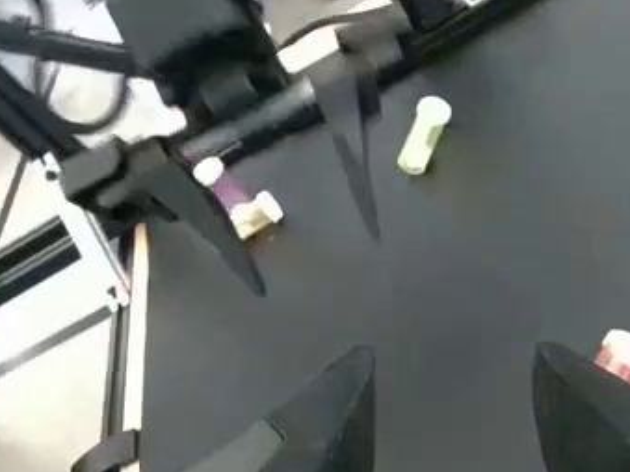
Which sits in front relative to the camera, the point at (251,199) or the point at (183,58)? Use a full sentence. Looking at the point at (251,199) and the point at (183,58), what sits nearer the lens is the point at (183,58).
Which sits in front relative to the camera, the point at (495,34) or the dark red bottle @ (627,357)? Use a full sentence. Looking at the point at (495,34) and the dark red bottle @ (627,357), what sits nearer the lens is the dark red bottle @ (627,357).
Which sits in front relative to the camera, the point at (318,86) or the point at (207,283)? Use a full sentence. Looking at the point at (318,86) and the point at (207,283), what sits nearer the lens is the point at (318,86).
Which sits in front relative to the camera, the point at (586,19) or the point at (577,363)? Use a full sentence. Looking at the point at (586,19) and the point at (577,363), what sits nearer the lens is the point at (577,363).
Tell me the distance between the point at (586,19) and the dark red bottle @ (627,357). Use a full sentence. The direct distance between the point at (586,19) and the dark red bottle @ (627,357) works out to 336 mm.
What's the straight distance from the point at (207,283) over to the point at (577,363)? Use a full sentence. The segment joining the point at (207,283) and the point at (577,363) has a length of 443 mm.
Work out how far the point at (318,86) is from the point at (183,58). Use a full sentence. A straight line from the point at (318,86) to the point at (183,58) would be 61 mm long.
